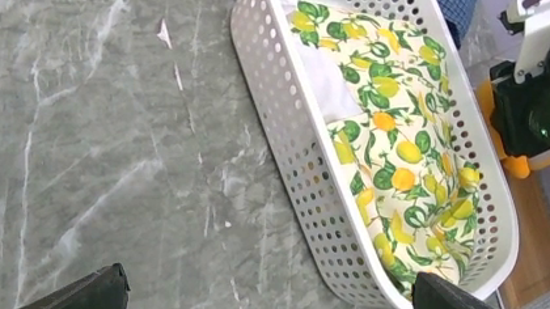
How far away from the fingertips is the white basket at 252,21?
31.5 cm
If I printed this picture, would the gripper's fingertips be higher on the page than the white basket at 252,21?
no
